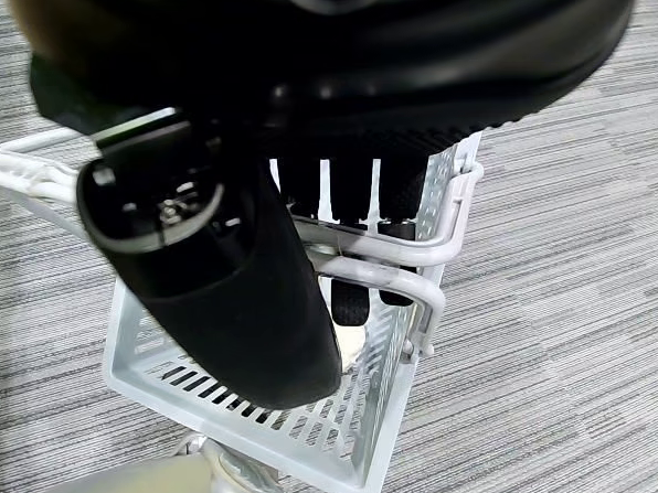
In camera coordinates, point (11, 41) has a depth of 89.6 cm.
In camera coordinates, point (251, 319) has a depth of 6.6 cm.
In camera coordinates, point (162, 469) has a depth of 23.2 cm.
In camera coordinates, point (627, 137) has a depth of 95.4 cm.
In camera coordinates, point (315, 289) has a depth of 8.2 cm.
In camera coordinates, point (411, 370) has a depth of 19.6 cm.
